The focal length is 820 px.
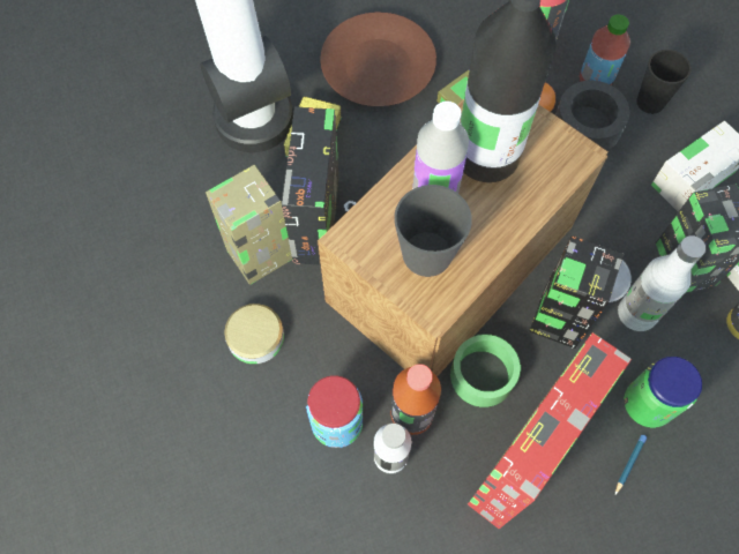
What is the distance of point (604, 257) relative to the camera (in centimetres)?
108.3

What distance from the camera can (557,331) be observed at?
120.3cm

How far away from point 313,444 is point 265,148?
49.6cm

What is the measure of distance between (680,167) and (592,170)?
0.793 ft

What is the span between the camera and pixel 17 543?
1.12 meters

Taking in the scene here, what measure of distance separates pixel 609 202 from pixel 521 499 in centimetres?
58.9

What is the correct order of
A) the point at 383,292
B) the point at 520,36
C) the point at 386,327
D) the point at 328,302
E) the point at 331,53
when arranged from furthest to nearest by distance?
the point at 331,53, the point at 328,302, the point at 386,327, the point at 383,292, the point at 520,36

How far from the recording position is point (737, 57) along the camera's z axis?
4.741 ft

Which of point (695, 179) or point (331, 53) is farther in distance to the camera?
point (331, 53)

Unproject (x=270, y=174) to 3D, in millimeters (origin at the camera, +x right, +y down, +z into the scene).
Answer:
(-162, -168, 1351)

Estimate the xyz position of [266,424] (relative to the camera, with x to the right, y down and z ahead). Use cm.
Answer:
(-14.9, 21.2, 118.6)

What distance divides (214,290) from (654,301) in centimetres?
64.4

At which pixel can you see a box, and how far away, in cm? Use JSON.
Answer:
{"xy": [251, 223], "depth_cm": 111.6}

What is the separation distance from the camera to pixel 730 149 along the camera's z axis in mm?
1285

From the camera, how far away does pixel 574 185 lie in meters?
1.10

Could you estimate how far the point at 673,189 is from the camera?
4.268 feet

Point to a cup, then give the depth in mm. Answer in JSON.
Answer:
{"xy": [431, 227], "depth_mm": 1058}

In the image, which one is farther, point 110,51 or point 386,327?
point 110,51

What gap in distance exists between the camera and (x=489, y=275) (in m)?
1.05
